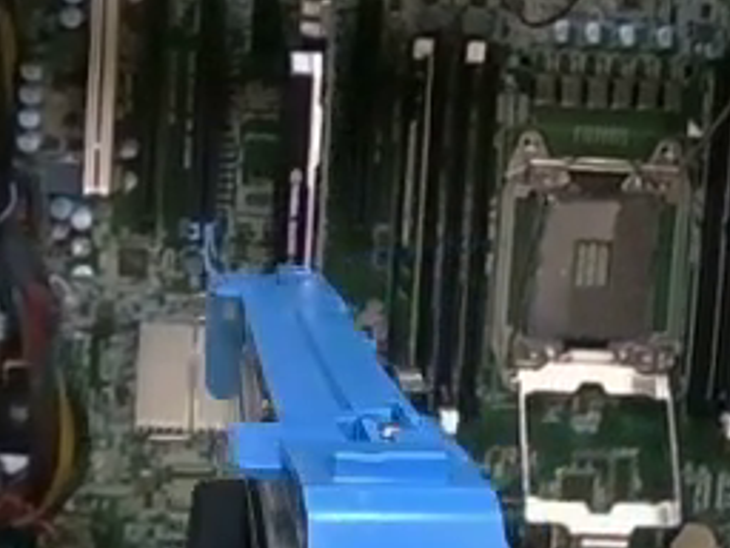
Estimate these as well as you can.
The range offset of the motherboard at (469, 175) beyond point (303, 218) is 0.077 metres.
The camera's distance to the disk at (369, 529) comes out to 0.117 metres.
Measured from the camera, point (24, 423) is 0.418 metres away.
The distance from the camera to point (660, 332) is 0.474 metres.
